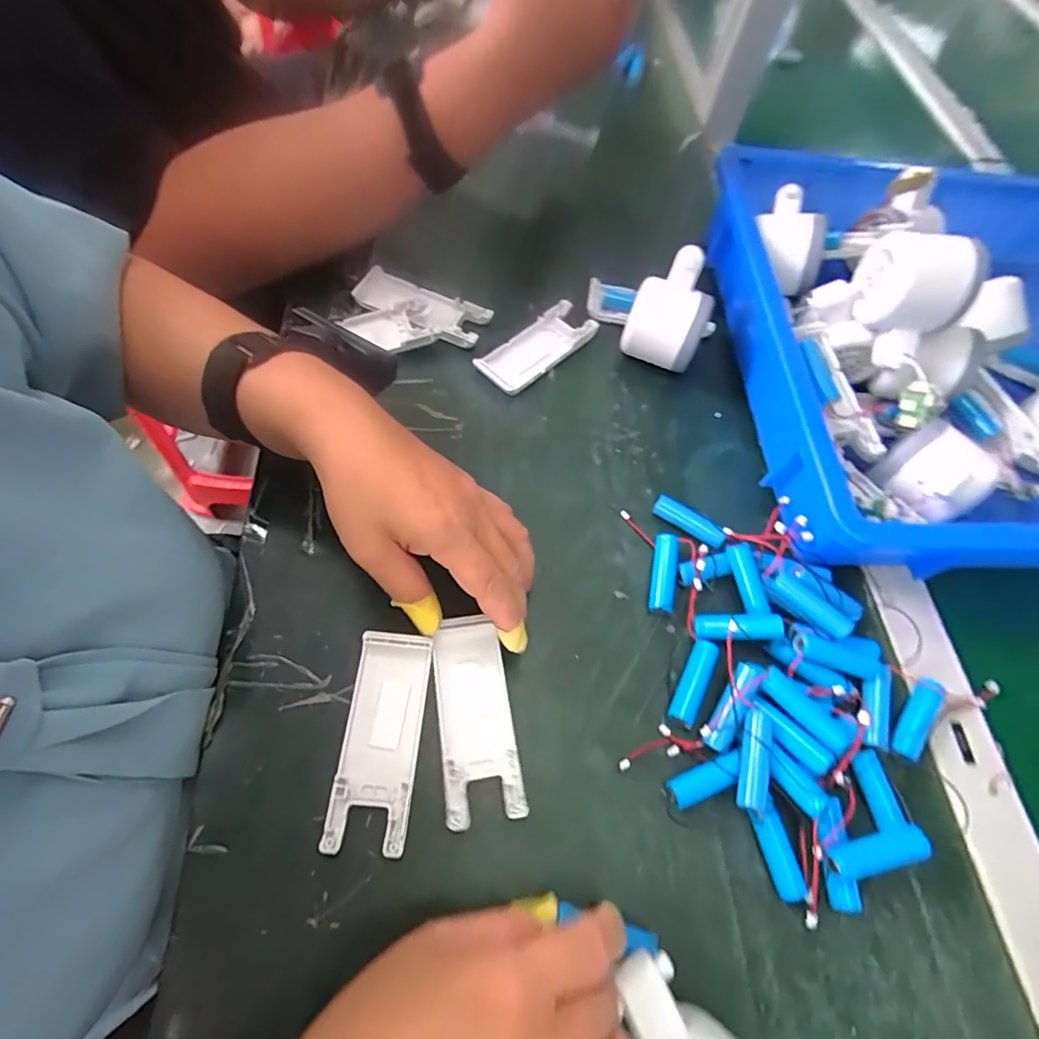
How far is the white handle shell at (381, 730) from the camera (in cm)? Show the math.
Edges: (376, 631), (334, 855)
True span ~ 12.1 cm
Apparent span = sqrt((376 - 334)**2 + (855 - 631)**2) = 228 px
Focal length ~ 530 px
Depth = focal length * true span / apparent span = 530 * 12.1 / 228 = 28.1 cm
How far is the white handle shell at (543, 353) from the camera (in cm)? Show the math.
Edges: (494, 384), (591, 319)
True span ~ 9.3 cm
Apparent span = sqrt((591 - 494)**2 + (384 - 319)**2) = 117 px
Depth = focal length * true span / apparent span = 530 * 9.3 / 117 = 42.1 cm
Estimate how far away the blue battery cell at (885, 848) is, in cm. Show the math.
Edges: (831, 865), (927, 838)
True span ~ 5.0 cm
Apparent span = sqrt((927 - 831)**2 + (865 - 838)**2) = 100 px
Depth = focal length * true span / apparent span = 530 * 5.0 / 100 = 26.5 cm
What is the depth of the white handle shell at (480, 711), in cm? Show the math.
Edges: (474, 615), (508, 819)
True span ~ 11.4 cm
Apparent span = sqrt((508 - 474)**2 + (819 - 615)**2) = 207 px
Depth = focal length * true span / apparent span = 530 * 11.4 / 207 = 29.2 cm
